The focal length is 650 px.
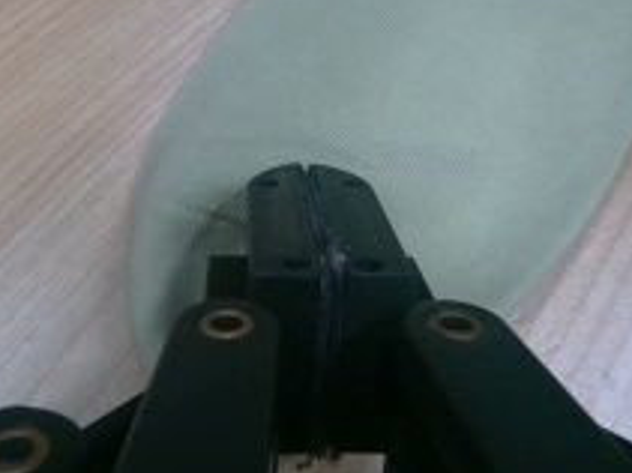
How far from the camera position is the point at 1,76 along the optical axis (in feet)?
0.389

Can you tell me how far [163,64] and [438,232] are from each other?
61 mm

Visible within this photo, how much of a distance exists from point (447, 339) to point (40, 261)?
0.072 metres

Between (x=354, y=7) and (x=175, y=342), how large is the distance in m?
0.088

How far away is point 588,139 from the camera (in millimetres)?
127

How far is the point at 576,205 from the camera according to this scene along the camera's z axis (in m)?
0.122

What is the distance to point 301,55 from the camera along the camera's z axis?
0.123m

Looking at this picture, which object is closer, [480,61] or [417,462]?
[417,462]

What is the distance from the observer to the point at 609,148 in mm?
127

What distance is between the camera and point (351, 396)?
7.9 cm

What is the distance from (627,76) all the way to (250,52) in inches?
2.92

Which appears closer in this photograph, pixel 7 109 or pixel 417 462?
pixel 417 462

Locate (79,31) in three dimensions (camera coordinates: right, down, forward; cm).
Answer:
(-4.8, -4.1, 12.4)

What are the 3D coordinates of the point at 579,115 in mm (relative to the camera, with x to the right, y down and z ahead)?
(50, -23, 129)

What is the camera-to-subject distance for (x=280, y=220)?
84mm

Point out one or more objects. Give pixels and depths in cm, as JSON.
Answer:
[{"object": "fabric", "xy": [477, 34], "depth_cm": 13.2}]

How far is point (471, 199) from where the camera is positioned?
4.73 inches

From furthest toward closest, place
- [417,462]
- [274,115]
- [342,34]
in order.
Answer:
[342,34], [274,115], [417,462]
